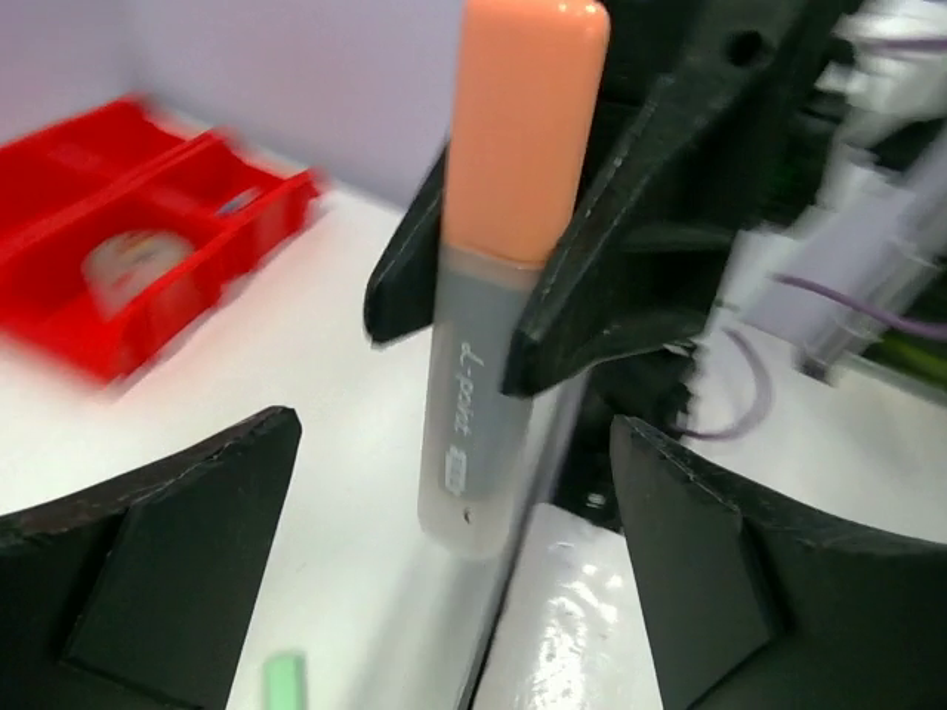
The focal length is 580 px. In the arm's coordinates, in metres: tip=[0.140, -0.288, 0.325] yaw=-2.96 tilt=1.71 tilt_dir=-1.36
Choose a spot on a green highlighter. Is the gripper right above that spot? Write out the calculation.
Green highlighter: pixel (284, 672)
Spot straight below the gripper: (449, 425)
Error right in the image ≈ -0.045 m
Error up in the image ≈ 0.038 m (as if seen from straight overhead; perspective puts the point's pixel below the landing spot)
Image right, in the arm's axes = (cos(yaw), sin(yaw)) = (cos(-2.96), sin(-2.96)) = (-0.984, -0.181)
Image up, in the arm's axes = (-sin(yaw), cos(yaw)) = (0.181, -0.984)
Move = error right × image right + error up × image up = -0.045 × (-0.984, -0.181) + 0.038 × (0.181, -0.984) = (0.051, -0.029) m
New position = tip + move = (0.140, -0.288) + (0.051, -0.029) = (0.191, -0.317) m
Length of the move = √(0.051² + (-0.029)²) = 0.059 m
Lined up (within 0.02 m)? 0.059 ≥ 0.02, so no
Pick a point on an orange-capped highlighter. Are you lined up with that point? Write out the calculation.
Orange-capped highlighter: pixel (530, 52)
Spot straight below the gripper: (449, 425)
Error right in the image ≈ -0.006 m (as if seen from straight overhead; perspective puts the point's pixel right of the landing spot)
Error up in the image ≈ -0.001 m
Image right, in the arm's axes = (cos(yaw), sin(yaw)) = (cos(-2.96), sin(-2.96)) = (-0.984, -0.181)
Image up, in the arm's axes = (-sin(yaw), cos(yaw)) = (0.181, -0.984)
Move = error right × image right + error up × image up = -0.006 × (-0.984, -0.181) + (-0.001) × (0.181, -0.984) = (0.006, 0.002) m
New position = tip + move = (0.140, -0.288) + (0.006, 0.002) = (0.146, -0.286) m
Length of the move = √(0.006² + 0.002²) = 0.006 m
Lined up (within 0.02 m)? 0.006 < 0.02, so yes
